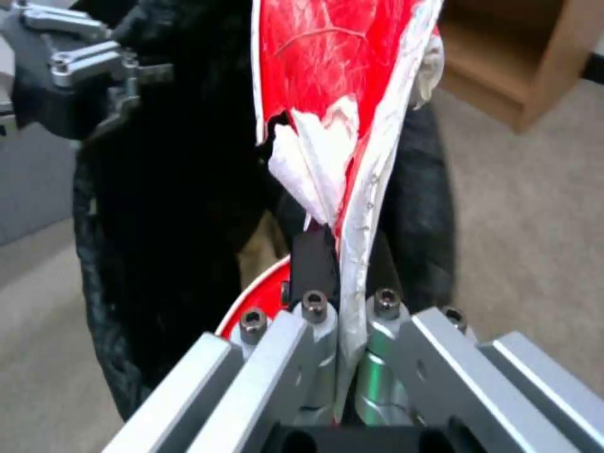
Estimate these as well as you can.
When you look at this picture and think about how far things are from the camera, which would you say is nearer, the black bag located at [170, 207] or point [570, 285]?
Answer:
I'd say the black bag located at [170, 207].
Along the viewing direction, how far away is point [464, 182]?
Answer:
About 66.0 centimetres from the camera.
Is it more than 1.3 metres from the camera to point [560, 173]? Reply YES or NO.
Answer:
NO.
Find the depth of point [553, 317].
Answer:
Somewhere near 48.5 centimetres.
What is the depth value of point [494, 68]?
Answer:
That's 77.5 centimetres.
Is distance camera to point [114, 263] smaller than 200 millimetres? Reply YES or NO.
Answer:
NO.
